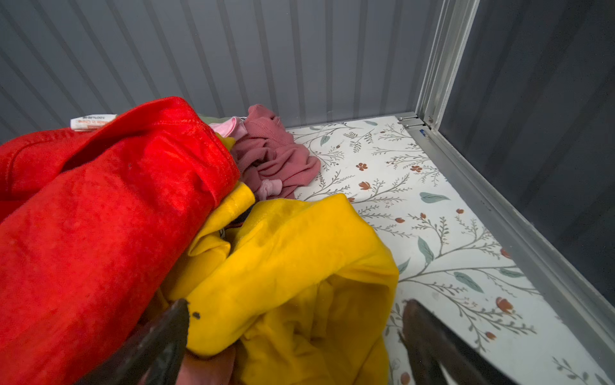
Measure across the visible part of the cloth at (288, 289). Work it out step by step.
Physical span: about 16.7 cm
Opposite edges: (162, 289), (395, 289)
Span in pixels = 395 - 162 = 233 px
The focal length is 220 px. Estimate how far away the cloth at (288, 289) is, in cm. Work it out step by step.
Depth = focal length * physical span / span in pixels = 220 * 16.7 / 233 = 15.8 cm
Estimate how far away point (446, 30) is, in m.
0.360
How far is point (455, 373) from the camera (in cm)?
6.6
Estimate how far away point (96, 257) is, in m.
0.106
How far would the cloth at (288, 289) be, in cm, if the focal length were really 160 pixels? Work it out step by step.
Depth = focal length * physical span / span in pixels = 160 * 16.7 / 233 = 11.5 cm
